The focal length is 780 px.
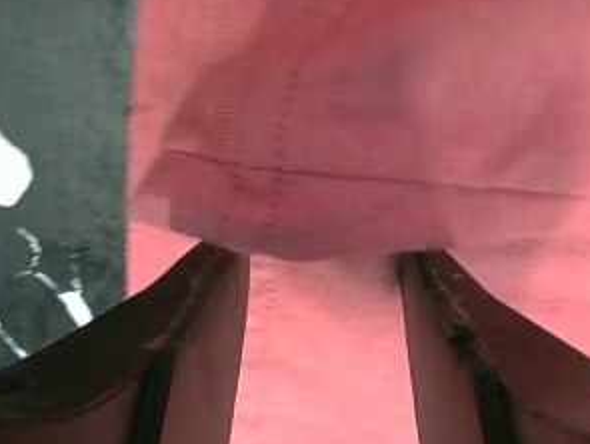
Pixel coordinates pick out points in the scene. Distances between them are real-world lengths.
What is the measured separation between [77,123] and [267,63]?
4.1cm

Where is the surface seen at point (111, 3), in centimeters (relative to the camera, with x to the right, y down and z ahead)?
(-3.2, -3.8, 13.5)

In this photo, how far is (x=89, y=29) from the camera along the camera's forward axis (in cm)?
13.9

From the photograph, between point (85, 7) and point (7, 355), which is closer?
point (85, 7)

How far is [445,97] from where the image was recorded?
0.14 metres

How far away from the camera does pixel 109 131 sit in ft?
0.49

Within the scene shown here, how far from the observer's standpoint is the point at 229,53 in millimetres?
136

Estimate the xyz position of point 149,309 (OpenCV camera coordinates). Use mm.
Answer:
(-19, 11, 104)

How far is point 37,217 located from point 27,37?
0.04 metres

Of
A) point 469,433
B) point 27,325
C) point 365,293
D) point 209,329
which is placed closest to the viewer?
point 469,433

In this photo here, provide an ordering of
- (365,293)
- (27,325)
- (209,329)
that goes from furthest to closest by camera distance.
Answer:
(27,325)
(365,293)
(209,329)

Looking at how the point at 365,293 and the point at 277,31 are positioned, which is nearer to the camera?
the point at 277,31

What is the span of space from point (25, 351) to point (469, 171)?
0.11 meters

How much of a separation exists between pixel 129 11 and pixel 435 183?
6.4cm

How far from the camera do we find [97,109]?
148 millimetres

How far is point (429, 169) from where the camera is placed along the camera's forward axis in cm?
14.5

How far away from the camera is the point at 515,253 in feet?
0.50

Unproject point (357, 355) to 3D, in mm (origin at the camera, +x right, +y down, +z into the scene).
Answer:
(14, 29, 172)

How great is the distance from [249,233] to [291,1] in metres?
0.05

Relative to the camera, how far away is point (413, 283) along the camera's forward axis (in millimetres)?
138

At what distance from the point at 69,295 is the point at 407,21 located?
98 millimetres

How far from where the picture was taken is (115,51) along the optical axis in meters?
0.14

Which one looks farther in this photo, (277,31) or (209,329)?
(277,31)
